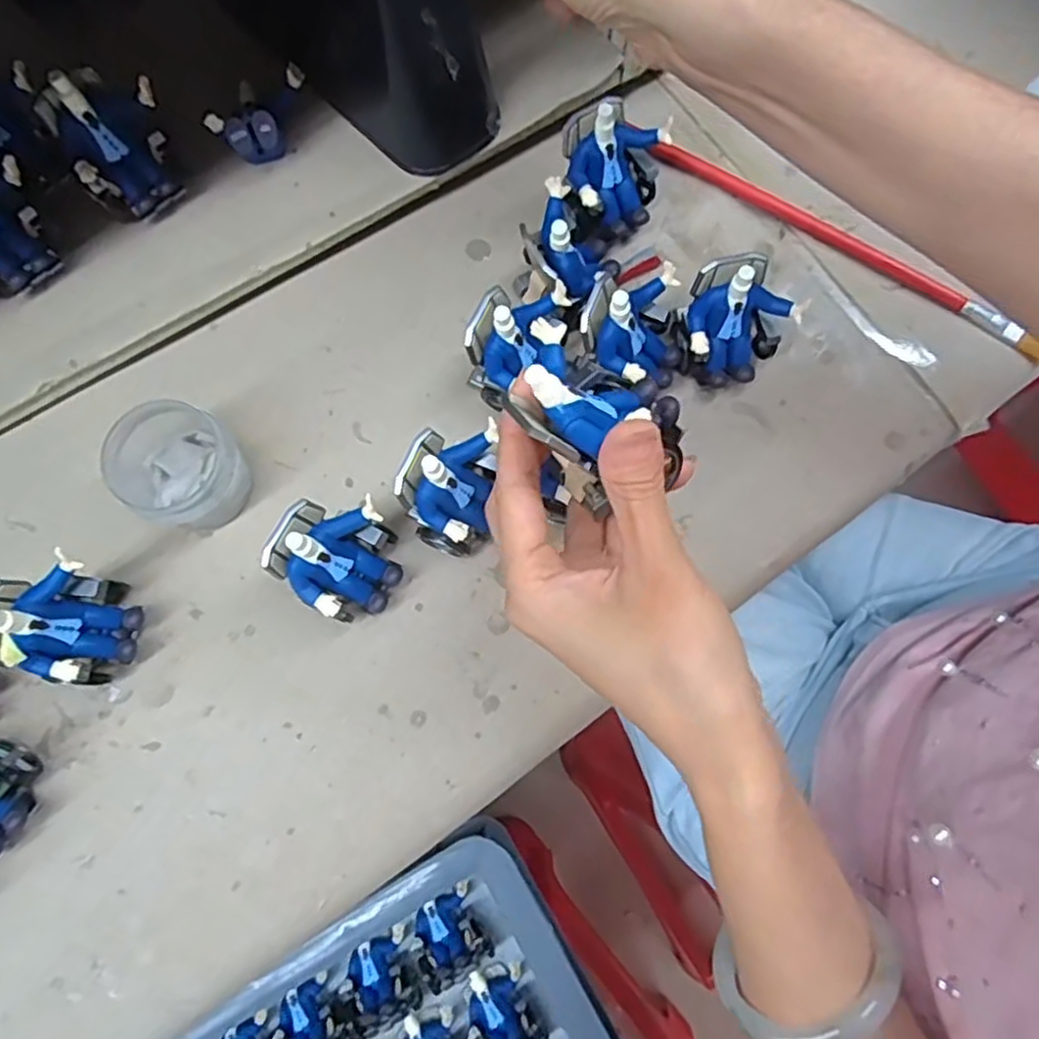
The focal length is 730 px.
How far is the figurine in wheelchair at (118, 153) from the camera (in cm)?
34.7
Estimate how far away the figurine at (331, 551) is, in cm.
32.6
